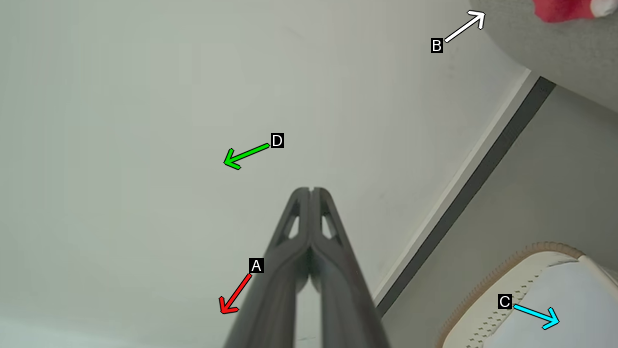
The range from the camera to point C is 0.397 meters.
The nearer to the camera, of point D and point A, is point D.
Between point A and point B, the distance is 0.838 meters.
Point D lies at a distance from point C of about 0.573 meters.
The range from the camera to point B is 0.345 meters.
